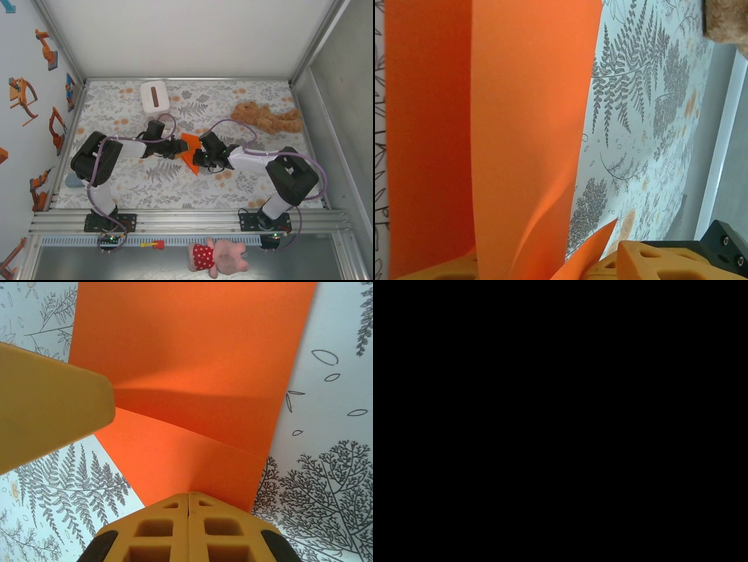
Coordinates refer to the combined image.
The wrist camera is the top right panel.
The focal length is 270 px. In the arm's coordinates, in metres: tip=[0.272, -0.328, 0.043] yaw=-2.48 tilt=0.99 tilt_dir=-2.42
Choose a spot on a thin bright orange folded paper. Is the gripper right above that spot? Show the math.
Thin bright orange folded paper: at (522, 127)
Spot straight below the gripper: (497, 224)
Offset right in the picture ≈ 0.007 m
Offset up in the picture ≈ 0.041 m
Picture right, in the arm's axes = (cos(yaw), sin(yaw)) = (cos(-2.48), sin(-2.48)) = (-0.789, -0.614)
Picture up, in the arm's axes = (-sin(yaw), cos(yaw)) = (0.614, -0.789)
Move = offset right · picture right + offset up · picture up = 0.007 · (-0.789, -0.614) + 0.041 · (0.614, -0.789) = (0.020, -0.037) m
New position = tip + move = (0.272, -0.328) + (0.020, -0.037) = (0.292, -0.365) m
Distance to move = √(0.020² + (-0.037)²) = 0.042 m
Lined up (within 0.02 m)? 0.042 ≥ 0.02, so no
